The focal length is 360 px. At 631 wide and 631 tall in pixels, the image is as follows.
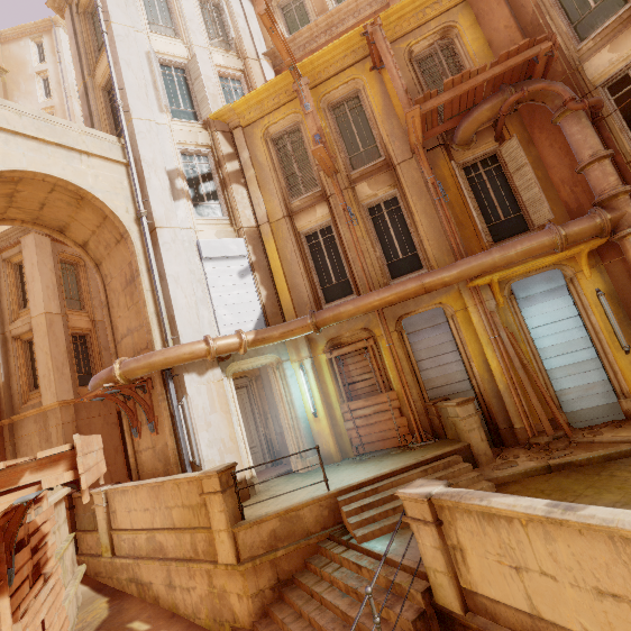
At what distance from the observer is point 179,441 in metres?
9.06

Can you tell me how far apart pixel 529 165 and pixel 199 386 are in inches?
414

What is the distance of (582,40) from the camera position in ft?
30.1

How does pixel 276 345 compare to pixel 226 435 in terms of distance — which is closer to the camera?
pixel 226 435

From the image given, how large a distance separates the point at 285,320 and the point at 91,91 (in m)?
11.4

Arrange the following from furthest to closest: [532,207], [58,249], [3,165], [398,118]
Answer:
1. [58,249]
2. [398,118]
3. [532,207]
4. [3,165]

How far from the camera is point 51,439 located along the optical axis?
14698 millimetres

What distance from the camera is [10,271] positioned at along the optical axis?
1659 centimetres

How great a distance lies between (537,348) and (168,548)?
413 inches

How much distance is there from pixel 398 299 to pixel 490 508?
19.5ft

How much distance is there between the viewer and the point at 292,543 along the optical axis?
7465 mm

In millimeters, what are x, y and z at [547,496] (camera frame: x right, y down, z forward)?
(4093, 3209, 6549)

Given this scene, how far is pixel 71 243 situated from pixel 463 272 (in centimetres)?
1182

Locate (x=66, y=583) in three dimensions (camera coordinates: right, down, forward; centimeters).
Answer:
(-611, 657, 868)

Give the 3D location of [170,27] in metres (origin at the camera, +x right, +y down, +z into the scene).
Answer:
(-5.63, -11.13, 13.56)

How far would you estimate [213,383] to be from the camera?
970cm

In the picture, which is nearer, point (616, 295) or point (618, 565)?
point (618, 565)

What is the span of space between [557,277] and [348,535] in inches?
317

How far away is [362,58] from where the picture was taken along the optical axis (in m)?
11.6

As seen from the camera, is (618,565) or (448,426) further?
(448,426)

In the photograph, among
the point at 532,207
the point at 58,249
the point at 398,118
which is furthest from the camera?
the point at 58,249

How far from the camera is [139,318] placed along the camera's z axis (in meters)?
10.2

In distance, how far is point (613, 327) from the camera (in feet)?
29.0
